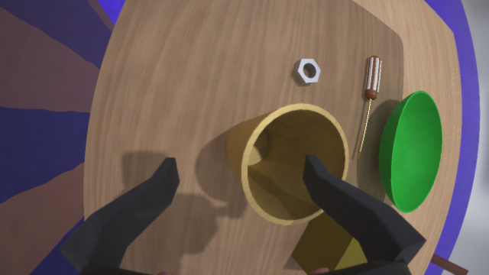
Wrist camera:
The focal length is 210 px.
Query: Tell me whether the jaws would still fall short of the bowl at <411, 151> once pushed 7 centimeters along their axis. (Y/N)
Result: Y
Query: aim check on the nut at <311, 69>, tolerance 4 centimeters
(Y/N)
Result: N
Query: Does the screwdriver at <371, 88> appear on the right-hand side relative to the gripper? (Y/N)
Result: Y
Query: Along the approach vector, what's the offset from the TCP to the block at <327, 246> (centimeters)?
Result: 2.3 centimeters
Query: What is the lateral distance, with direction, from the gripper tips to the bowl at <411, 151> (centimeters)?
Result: right 29.5 centimeters
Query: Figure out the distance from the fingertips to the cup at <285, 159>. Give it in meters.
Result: 0.066 meters
